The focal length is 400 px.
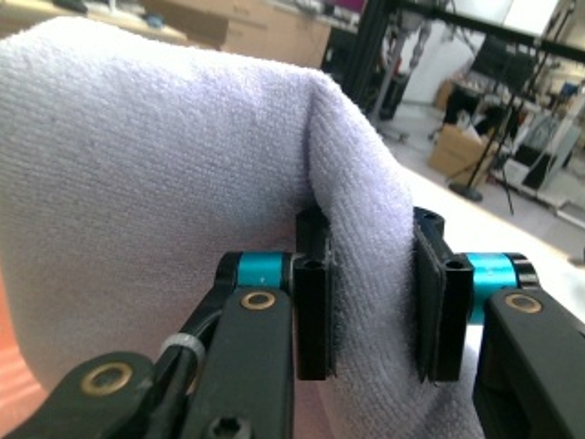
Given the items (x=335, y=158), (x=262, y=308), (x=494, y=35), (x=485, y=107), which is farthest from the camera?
(x=485, y=107)

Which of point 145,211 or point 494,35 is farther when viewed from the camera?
point 494,35

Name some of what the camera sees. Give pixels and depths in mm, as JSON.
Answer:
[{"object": "towel", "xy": [150, 183], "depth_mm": 98}]

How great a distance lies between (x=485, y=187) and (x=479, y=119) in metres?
0.891

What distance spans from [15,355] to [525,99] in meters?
3.988

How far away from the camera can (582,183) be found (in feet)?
13.124

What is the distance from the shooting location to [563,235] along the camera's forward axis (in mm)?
2701

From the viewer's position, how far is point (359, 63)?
59.23 inches

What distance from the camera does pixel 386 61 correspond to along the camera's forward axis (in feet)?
11.939

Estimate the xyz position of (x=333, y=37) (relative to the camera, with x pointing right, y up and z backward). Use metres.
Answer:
(0.368, 1.612, -3.486)

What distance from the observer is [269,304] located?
69 millimetres

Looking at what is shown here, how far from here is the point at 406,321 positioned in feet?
0.278

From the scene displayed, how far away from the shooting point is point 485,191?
3113 millimetres

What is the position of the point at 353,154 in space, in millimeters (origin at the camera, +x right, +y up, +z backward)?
(14, 15, -89)

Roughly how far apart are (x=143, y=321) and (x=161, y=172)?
0.045m

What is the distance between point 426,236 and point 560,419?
1.82 inches

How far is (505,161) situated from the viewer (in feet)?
10.781

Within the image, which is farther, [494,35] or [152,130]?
[494,35]
